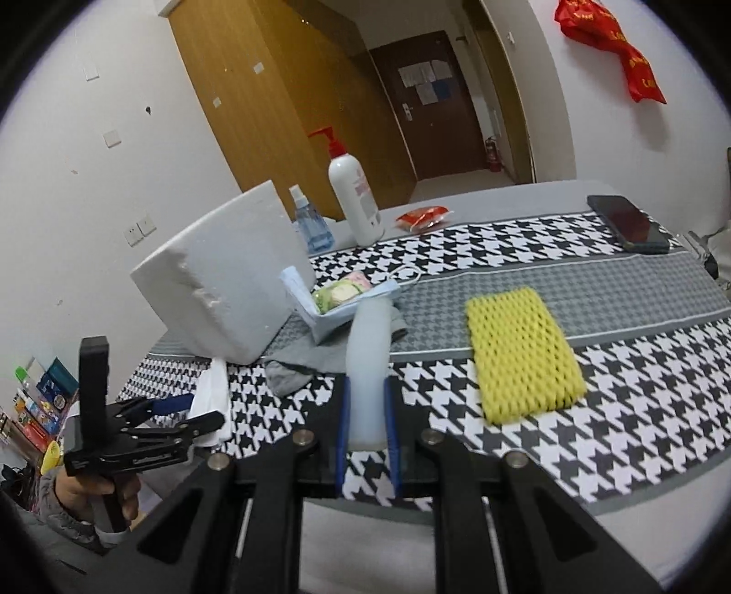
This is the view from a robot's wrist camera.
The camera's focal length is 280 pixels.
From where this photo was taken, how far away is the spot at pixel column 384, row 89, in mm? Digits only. 2833
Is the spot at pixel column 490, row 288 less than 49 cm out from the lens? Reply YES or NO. YES.
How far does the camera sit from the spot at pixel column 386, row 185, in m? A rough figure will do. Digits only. 2.35
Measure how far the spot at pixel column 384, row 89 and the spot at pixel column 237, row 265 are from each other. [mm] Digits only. 3853
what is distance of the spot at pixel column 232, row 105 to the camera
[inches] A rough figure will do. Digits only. 46
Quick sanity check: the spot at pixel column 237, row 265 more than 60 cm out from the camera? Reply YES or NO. NO.
